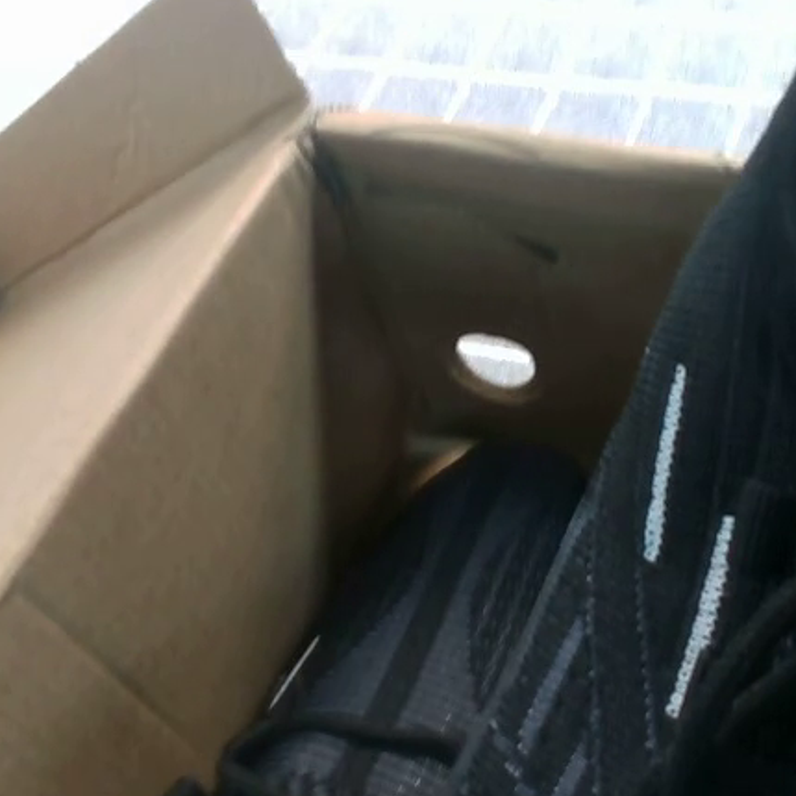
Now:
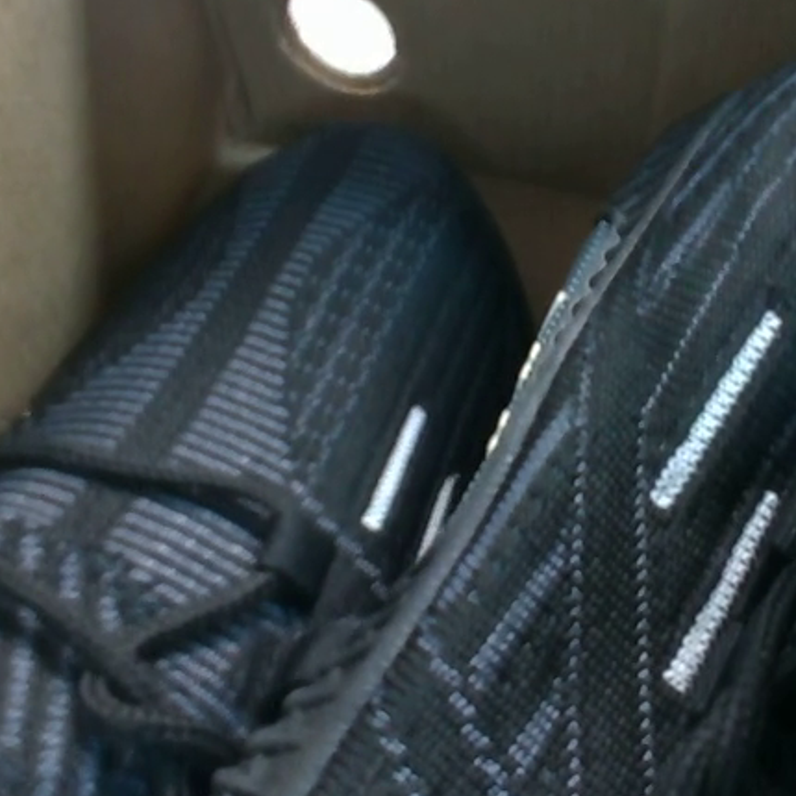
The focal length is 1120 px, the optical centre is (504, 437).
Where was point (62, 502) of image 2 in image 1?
[334, 758]
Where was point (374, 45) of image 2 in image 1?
[519, 373]
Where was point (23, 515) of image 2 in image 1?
[312, 770]
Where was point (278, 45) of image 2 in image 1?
[450, 373]
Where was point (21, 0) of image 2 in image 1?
[283, 391]
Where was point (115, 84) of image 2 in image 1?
[339, 423]
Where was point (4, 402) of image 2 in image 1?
[269, 657]
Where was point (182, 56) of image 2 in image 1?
[382, 390]
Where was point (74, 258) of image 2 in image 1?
[313, 546]
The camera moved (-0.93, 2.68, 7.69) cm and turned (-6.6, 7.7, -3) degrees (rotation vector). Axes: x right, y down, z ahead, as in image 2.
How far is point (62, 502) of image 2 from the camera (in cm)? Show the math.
Match in image 1: (334, 758)
Lens distortion: small
Corrected for the turn = (334, 758) rotated by (6.6, -7.7, 3) degrees = (169, 617)
Disparity in y = 617 − 502 = 115 px
Pixels from centre = 617 − 437 = 180 px
Depth = (focal length × move down − pixels from centre × move ahead) ÷ disparity = (1120 × 2.68 − 180 × 7.69) ÷ 115 = (3001.6 − 1384.2) ÷ 115 = 1617.4 ÷ 115 = 14.1 cm
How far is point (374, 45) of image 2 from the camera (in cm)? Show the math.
Match in image 1: (519, 373)
Lens distortion: small
Corrected for the turn = (519, 373) rotated by (6.6, -7.7, 3) degrees = (374, 238)
Disparity in y = 238 − 45 = 193 px
Pixels from centre = 238 − 437 = -199 px
Depth = (focal length × move down − pixels from centre × move ahead) ÷ disparity = (1120 × 2.68 − (-199) × 7.69) ÷ 193 = (3001.6 − (-1530.31)) ÷ 193 = 4531.91 ÷ 193 = 23.5 cm
